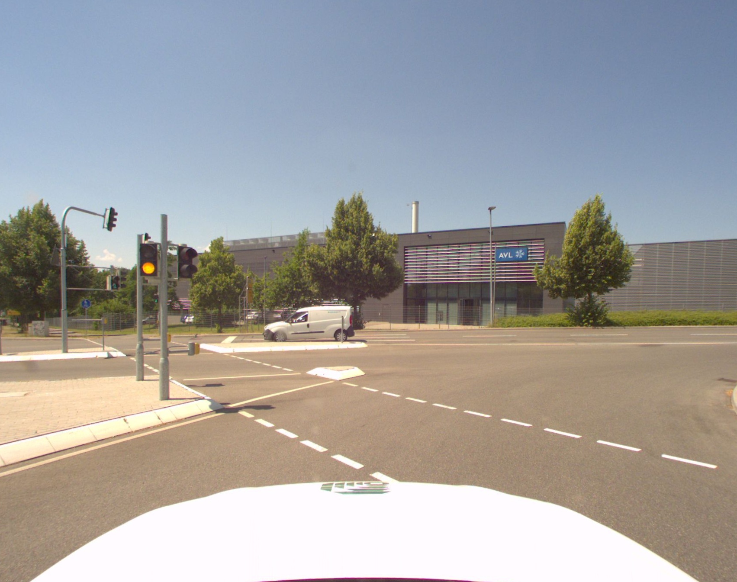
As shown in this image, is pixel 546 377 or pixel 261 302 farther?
pixel 261 302

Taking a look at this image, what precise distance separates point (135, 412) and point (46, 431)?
1249mm

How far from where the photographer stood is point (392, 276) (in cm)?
3077

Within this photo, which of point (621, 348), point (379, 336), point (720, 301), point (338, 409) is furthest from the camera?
point (720, 301)

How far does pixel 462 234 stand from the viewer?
52515 millimetres

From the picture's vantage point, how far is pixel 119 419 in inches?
221

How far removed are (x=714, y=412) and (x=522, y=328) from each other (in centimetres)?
2092

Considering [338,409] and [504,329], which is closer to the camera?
[338,409]

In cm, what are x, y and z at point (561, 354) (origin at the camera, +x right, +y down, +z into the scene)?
(726, 241, 1606)

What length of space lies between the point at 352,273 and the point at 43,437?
24559 millimetres

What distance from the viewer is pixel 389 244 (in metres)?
30.4

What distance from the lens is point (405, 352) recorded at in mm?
16998

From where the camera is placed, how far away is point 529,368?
12554 mm

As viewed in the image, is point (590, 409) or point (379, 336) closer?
point (590, 409)

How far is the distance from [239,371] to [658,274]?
46.6 m

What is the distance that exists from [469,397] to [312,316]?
13601mm

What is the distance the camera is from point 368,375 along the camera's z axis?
11.1 m

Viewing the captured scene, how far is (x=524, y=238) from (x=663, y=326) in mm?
23832

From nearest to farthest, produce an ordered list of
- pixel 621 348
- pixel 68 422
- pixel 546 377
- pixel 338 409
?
pixel 68 422
pixel 338 409
pixel 546 377
pixel 621 348

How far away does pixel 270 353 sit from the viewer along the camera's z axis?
55.2 ft

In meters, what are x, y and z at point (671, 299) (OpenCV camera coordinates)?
(30.35, 1.00, 43.74)

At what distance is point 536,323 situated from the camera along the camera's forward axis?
33033 mm

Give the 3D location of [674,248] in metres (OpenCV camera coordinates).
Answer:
(30.46, -4.08, 43.87)
